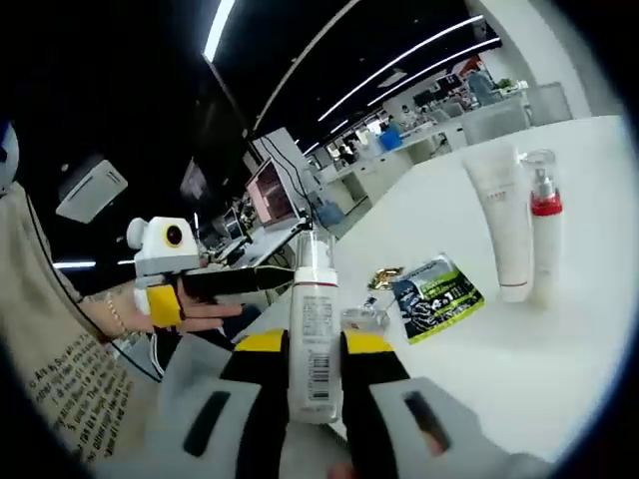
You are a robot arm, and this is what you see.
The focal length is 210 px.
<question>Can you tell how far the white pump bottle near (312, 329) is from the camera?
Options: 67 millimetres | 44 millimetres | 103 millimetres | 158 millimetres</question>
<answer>103 millimetres</answer>
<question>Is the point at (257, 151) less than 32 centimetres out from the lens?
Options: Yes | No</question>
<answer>No</answer>
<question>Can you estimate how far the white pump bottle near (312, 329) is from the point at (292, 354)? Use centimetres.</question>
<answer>1.7 centimetres</answer>
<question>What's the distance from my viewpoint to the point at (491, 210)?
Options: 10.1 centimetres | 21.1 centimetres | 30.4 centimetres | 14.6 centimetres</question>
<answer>14.6 centimetres</answer>
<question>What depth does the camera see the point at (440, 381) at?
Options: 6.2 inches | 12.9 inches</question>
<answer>6.2 inches</answer>
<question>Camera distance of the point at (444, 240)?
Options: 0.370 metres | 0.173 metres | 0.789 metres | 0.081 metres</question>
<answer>0.370 metres</answer>
